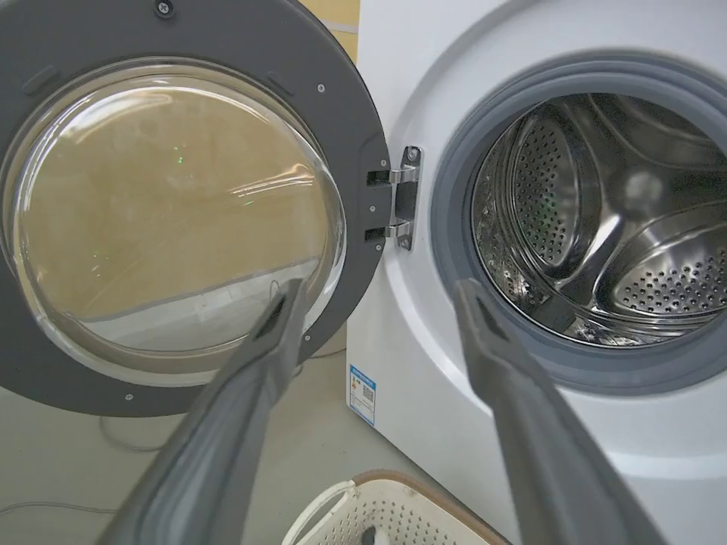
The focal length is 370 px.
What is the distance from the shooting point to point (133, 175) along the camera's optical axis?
32.3cm

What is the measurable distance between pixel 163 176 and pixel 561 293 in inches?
28.94

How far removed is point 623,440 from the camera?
38.1 cm

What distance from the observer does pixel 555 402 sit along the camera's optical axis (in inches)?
2.74

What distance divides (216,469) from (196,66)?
347 mm

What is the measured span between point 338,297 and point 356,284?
31 millimetres

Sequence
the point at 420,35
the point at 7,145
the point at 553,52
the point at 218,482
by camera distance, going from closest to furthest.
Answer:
the point at 218,482 < the point at 7,145 < the point at 553,52 < the point at 420,35

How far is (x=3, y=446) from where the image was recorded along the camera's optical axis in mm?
671

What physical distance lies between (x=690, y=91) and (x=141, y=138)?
440 millimetres

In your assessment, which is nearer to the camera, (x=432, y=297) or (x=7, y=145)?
(x=7, y=145)

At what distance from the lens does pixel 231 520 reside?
0.064 metres

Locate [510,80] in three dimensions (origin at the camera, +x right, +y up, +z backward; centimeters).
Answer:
(15.0, 19.5, -37.1)

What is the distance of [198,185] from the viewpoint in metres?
0.347

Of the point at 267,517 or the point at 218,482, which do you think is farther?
the point at 267,517

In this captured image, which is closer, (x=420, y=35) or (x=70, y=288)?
(x=70, y=288)

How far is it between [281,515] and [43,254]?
20.14 inches

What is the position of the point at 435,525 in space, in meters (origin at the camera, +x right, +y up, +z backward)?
(0.094, -0.330, -0.478)

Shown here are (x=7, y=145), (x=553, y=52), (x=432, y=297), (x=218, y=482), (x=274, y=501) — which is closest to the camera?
(x=218, y=482)

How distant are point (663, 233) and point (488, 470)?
49.0 centimetres

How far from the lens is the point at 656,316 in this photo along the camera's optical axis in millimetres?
642

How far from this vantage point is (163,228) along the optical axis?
0.349 meters

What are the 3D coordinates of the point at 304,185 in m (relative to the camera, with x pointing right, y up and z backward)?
(-0.061, 0.090, -0.386)

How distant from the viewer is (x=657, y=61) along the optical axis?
10.99 inches
